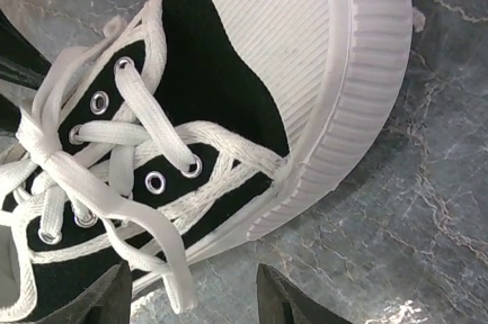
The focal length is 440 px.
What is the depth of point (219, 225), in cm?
16.3
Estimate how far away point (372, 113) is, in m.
0.137
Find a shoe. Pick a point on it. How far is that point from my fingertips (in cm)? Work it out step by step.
Where the fingertips would meet: pixel (194, 276), depth ≈ 14.9 cm
Shoe: pixel (215, 115), depth ≈ 15.0 cm
Forward = object depth - fingertip depth = 15.0 - 14.9 = 0.1 cm
Right of the fingertips ≈ 0.7 cm
Down from the fingertips ≈ -5.4 cm
Straight-line distance = √(forward² + right² + down²) = √(0.1² + 0.7² + (-5.4)²) = 5.4 cm
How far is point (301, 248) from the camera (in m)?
0.185
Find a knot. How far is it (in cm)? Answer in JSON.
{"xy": [42, 145], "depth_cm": 15.6}
